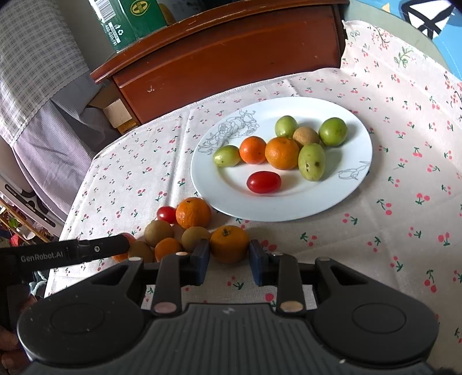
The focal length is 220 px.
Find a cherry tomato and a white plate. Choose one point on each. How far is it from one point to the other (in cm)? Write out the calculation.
Cherry tomato: at (263, 181), depth: about 19.1 cm
White plate: at (299, 198), depth: about 17.9 cm
Gap across the image: about 3.3 cm
Depth gap = 19.1 - 17.9 = 1.2 cm
Straight-line distance = sqrt(gap across the image^2 + depth gap^2) = sqrt(3.3^2 + 1.2^2) = 3.5 cm
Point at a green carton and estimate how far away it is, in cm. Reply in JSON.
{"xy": [141, 18], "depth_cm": 24.6}
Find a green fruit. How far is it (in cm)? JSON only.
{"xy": [311, 156], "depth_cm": 17.7}
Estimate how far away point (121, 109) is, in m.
0.511
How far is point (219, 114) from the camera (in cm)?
33.9
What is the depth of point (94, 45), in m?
0.534
